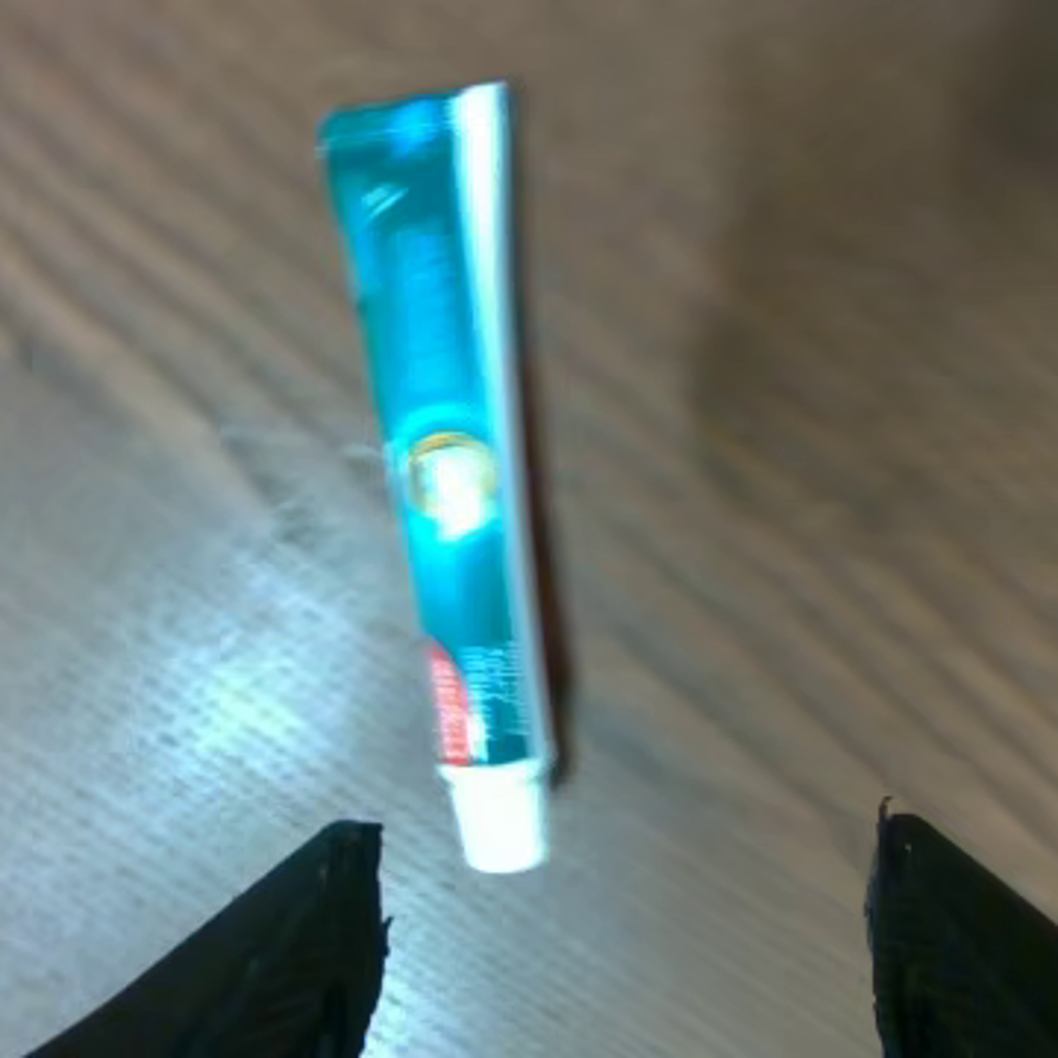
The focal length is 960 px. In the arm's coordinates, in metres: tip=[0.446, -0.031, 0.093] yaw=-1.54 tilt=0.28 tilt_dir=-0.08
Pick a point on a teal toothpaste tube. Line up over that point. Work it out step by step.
Teal toothpaste tube: pixel (415, 151)
Where the gripper would land: (585, 611)
Offset right in the image ≈ -0.030 m
Offset up in the image ≈ 0.086 m
Image right, in the arm's axes = (cos(yaw), sin(yaw)) = (cos(-1.54), sin(-1.54)) = (0.031, -1.000)
Image up, in the arm's axes = (-sin(yaw), cos(yaw)) = (1.000, 0.031)
Move = offset right × image right + offset up × image up = -0.030 × (0.031, -1.000) + 0.086 × (1.000, 0.031) = (0.085, 0.033) m
Target = tip + move = (0.446, -0.031) + (0.085, 0.033) = (0.531, 0.002) m
Length of the move = √(0.085² + 0.033²) = 0.091 m
Lined up to begin with (within 0.02 m)? 0.091 ≥ 0.02, so no
